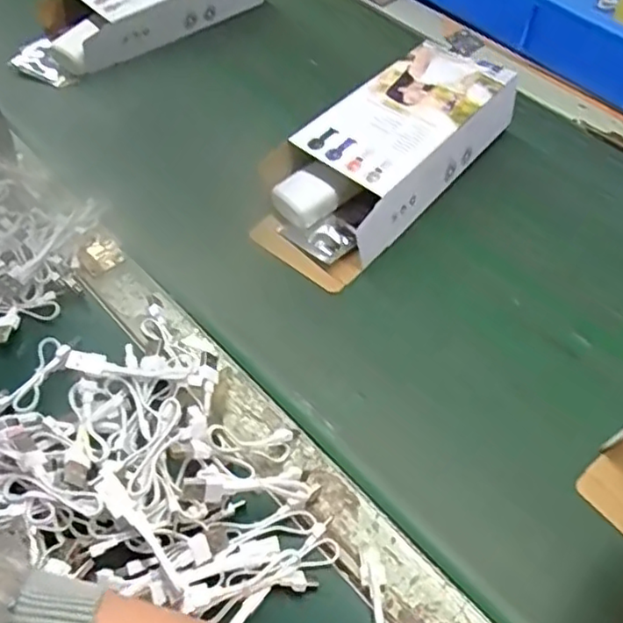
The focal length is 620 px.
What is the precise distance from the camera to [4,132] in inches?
20.47

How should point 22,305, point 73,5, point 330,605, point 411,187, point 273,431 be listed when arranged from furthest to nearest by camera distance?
point 73,5 → point 411,187 → point 22,305 → point 273,431 → point 330,605

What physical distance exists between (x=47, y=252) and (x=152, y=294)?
0.262ft

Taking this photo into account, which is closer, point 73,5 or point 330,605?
point 330,605

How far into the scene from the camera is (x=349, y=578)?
35.0 centimetres

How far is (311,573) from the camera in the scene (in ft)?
1.124

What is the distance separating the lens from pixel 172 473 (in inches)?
14.47

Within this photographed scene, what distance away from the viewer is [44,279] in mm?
447

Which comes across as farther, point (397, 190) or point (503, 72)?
point (503, 72)

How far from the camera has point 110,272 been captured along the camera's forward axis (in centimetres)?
48.4

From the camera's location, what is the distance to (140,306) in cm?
46.2

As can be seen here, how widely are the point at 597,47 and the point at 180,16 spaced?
1.353ft

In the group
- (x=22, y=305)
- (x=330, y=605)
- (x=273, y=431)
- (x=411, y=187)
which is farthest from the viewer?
(x=411, y=187)

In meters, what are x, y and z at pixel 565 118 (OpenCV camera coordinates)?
(0.235, -0.179, 0.576)

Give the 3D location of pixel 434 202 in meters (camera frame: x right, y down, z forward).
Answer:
(0.103, -0.091, 0.519)

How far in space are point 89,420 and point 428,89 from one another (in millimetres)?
379

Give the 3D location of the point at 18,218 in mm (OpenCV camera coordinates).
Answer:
(-221, -71, 471)

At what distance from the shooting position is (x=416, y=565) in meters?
0.355

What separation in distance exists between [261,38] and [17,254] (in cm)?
45.4

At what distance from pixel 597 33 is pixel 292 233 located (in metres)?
0.353

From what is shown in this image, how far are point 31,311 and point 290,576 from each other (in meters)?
0.260

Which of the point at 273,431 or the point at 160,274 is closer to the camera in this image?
the point at 273,431

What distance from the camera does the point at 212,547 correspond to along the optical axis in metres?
0.341
